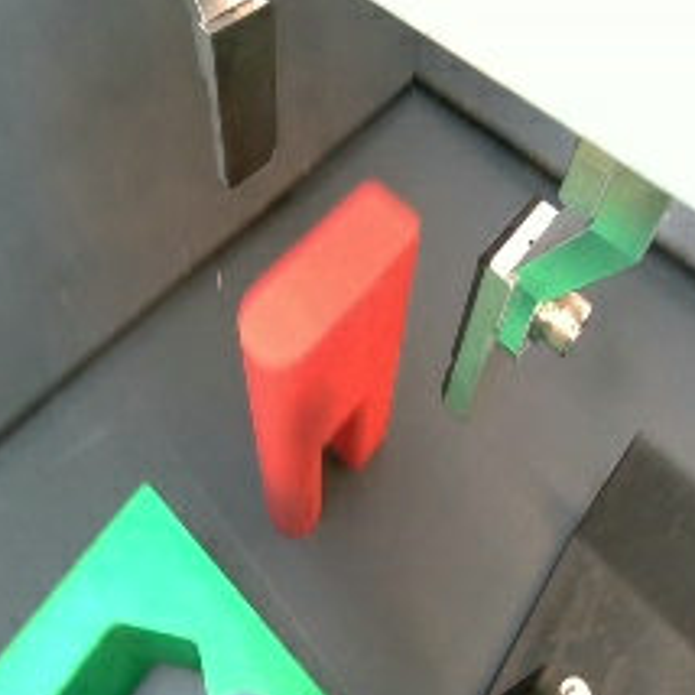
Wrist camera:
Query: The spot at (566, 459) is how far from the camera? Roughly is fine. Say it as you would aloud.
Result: twenty-four centimetres
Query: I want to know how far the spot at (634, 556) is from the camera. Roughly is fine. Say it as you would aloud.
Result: twenty-one centimetres
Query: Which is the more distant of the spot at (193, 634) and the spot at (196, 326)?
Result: the spot at (196, 326)
